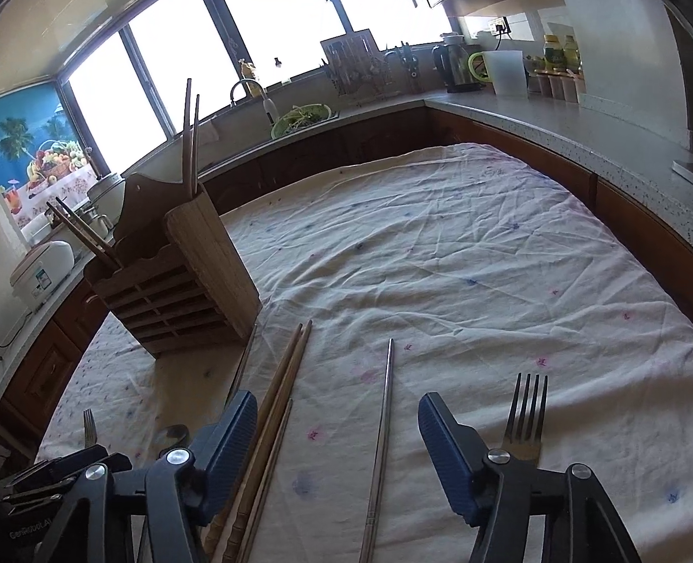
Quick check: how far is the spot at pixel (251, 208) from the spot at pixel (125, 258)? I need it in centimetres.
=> 33.1 cm
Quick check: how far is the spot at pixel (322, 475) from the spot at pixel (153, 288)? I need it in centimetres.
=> 20.7 cm
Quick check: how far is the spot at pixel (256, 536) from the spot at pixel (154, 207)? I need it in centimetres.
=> 28.9 cm
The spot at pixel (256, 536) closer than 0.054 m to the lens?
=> no
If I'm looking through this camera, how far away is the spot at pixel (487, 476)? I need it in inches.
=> 2.5 in
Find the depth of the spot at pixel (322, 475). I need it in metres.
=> 0.151 m
